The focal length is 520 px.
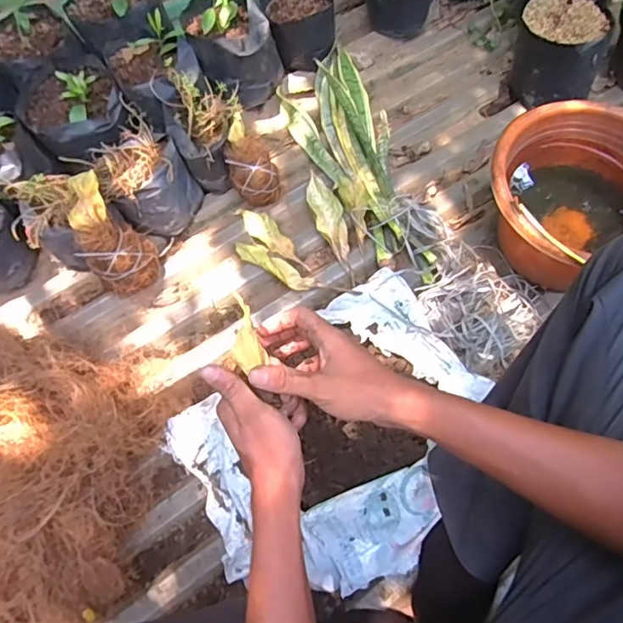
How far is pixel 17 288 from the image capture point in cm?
90.1

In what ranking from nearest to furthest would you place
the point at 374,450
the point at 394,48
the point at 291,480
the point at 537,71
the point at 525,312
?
1. the point at 291,480
2. the point at 374,450
3. the point at 525,312
4. the point at 537,71
5. the point at 394,48

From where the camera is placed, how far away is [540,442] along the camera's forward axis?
0.386 meters

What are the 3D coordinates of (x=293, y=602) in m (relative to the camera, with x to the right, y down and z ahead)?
(-0.011, 0.208, 0.394)

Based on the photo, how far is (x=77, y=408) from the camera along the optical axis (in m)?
0.655

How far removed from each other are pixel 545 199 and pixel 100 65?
790mm

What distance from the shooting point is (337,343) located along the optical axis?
1.471 feet

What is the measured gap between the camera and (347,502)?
0.629m

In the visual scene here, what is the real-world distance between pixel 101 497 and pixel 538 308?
64.2 centimetres

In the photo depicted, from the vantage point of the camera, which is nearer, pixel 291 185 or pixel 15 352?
pixel 15 352

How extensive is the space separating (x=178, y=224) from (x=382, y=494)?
1.774 ft

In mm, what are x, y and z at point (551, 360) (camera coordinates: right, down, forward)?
(225, 46, 464)

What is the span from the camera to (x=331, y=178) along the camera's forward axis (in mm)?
894

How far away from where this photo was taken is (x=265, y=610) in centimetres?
39.1

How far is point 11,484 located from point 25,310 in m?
0.359

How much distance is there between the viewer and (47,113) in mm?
875

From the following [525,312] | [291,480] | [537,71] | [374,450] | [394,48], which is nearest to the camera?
[291,480]

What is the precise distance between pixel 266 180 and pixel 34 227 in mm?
349

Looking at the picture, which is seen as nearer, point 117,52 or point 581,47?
point 581,47

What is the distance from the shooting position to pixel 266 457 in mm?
436

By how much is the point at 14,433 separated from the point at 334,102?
28.63 inches

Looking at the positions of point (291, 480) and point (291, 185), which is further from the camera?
point (291, 185)

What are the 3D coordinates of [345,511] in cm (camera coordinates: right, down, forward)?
(4.3, 23.5, 62.9)
